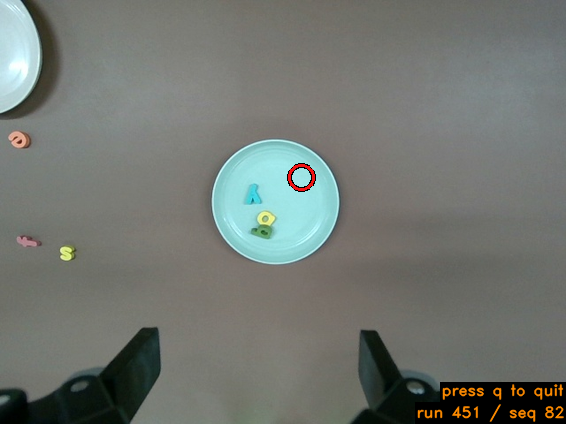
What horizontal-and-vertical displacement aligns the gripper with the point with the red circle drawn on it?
4.0 cm to the right and 7.3 cm up
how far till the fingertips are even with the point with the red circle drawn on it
approx. 38.9 cm
